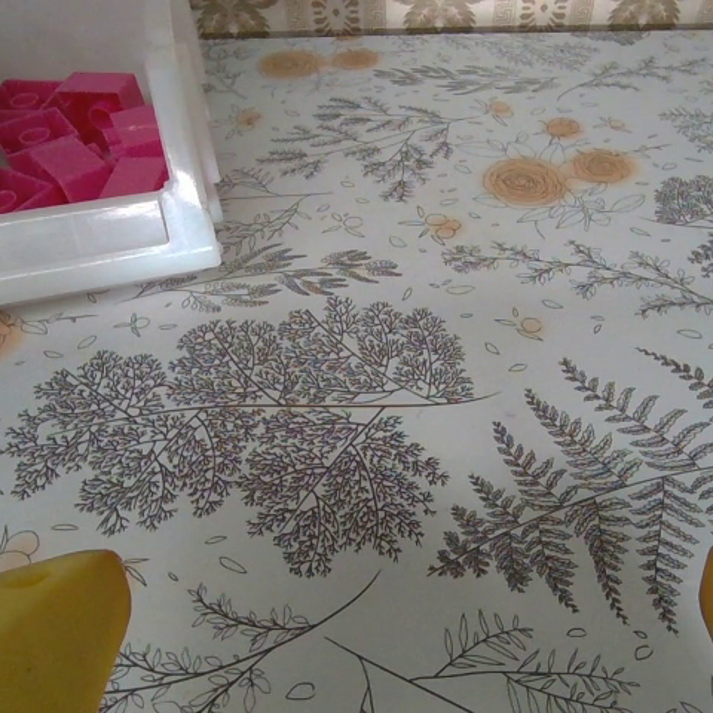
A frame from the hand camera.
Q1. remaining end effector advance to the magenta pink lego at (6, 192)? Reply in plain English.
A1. The magenta pink lego at (6, 192): 6.7 inches.

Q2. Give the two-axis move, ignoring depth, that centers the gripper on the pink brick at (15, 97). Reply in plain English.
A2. 7.6 inches to the left and 2.7 inches up, then it's aligned.

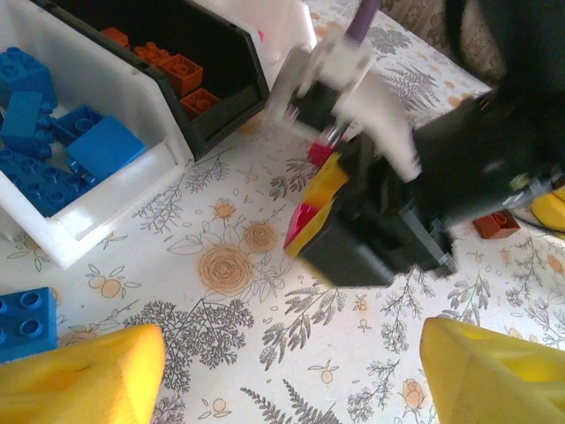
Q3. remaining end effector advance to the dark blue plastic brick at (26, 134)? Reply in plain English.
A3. The dark blue plastic brick at (26, 134): 6.6 inches.

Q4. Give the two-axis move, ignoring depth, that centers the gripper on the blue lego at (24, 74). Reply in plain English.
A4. 7.9 inches to the left and 2.1 inches up, then it's aligned.

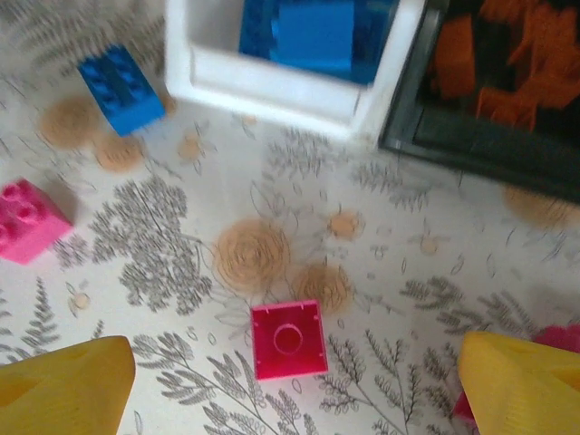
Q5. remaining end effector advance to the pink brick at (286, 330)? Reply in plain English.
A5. The pink brick at (286, 330): 2.1 inches.

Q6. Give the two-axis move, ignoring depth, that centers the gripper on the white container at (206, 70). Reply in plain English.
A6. 1.8 inches to the left and 2.5 inches up, then it's aligned.

